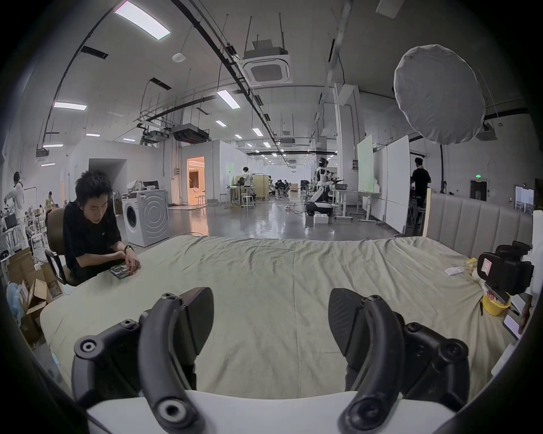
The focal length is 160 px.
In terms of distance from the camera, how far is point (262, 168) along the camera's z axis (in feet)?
24.330

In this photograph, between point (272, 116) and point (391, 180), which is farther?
point (272, 116)

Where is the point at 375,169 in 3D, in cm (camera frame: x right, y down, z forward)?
(265.5, -122.7, 344.1)

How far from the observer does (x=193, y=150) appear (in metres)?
6.612

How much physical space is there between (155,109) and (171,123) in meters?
1.234

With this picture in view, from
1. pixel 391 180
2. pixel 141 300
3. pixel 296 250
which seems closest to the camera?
pixel 141 300

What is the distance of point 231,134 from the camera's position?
7.277 m

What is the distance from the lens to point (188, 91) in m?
4.013

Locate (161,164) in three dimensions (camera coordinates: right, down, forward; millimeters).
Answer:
(-5076, -2474, 6070)

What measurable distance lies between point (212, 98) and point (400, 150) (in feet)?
16.639

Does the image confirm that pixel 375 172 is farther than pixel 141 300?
Yes

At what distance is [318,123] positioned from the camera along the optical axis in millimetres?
6432

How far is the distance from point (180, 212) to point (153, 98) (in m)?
4.827

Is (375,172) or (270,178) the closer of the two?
(375,172)

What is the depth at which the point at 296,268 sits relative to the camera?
668 mm

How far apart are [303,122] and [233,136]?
3.558m

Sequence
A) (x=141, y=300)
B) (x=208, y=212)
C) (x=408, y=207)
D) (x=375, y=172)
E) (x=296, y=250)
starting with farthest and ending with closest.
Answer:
(x=208, y=212)
(x=375, y=172)
(x=408, y=207)
(x=296, y=250)
(x=141, y=300)

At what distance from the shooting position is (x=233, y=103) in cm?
395.1

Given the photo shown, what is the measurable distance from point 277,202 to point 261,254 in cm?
589.5

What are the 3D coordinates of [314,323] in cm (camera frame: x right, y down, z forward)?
(11.4, 28.1, 35.9)

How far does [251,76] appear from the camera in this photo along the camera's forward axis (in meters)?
2.551

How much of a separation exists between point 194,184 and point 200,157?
1.283 meters

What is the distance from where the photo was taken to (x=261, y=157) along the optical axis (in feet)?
24.014
